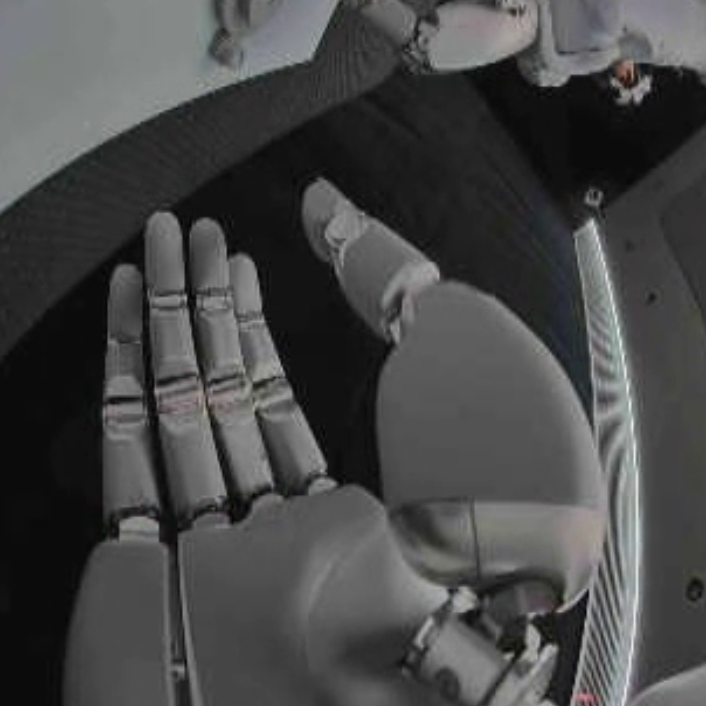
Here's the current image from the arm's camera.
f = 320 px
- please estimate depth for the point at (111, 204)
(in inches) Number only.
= 7
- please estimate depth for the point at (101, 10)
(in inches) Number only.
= 3
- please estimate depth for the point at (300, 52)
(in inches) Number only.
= 10
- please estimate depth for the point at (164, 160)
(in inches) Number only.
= 8
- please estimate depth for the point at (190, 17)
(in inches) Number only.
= 5
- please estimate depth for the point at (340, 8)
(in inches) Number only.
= 10
